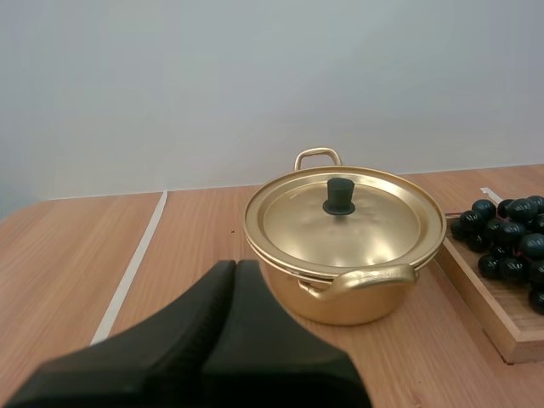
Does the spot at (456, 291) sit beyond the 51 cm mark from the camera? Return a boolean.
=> False
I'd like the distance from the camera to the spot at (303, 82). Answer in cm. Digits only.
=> 43.1
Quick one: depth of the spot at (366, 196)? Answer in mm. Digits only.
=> 310
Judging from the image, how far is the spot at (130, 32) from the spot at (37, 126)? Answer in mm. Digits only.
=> 185
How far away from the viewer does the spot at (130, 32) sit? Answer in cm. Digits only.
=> 38.7
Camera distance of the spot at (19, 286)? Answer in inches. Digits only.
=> 13.2
